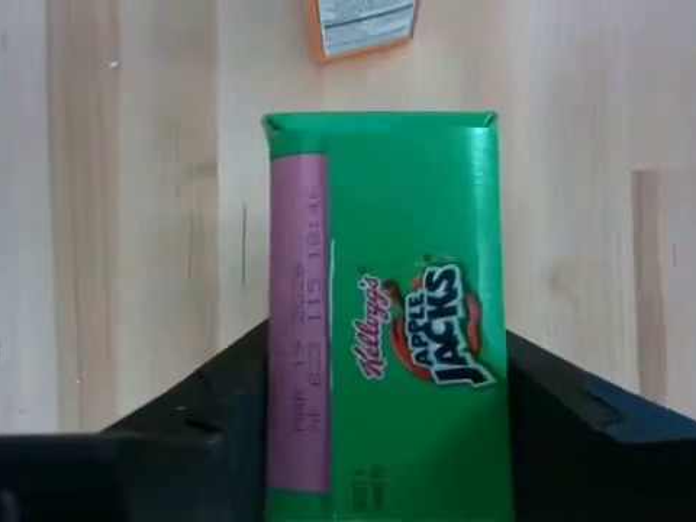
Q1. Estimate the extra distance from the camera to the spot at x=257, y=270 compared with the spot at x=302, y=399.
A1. 12 centimeters

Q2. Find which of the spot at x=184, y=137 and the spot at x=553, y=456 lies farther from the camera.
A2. The spot at x=184, y=137

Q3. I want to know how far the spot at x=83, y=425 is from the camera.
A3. 20 centimeters

